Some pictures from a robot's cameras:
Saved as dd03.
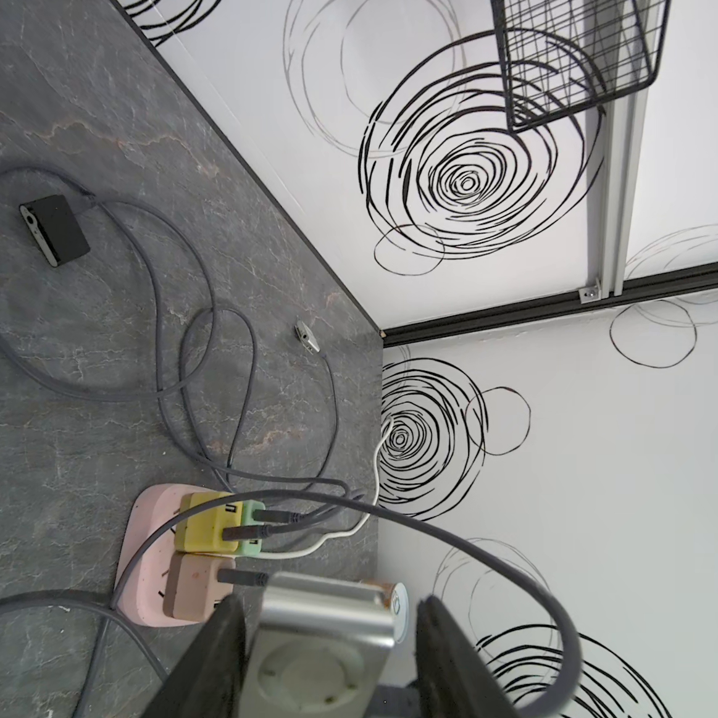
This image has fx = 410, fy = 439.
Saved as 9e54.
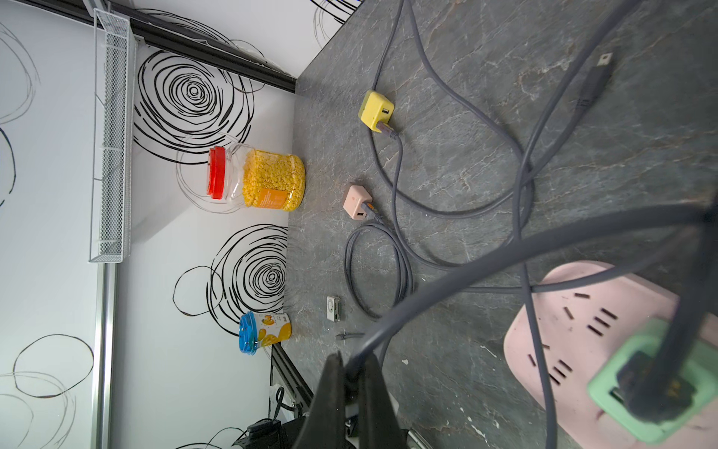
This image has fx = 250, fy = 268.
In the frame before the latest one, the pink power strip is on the left.
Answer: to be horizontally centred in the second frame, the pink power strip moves left.
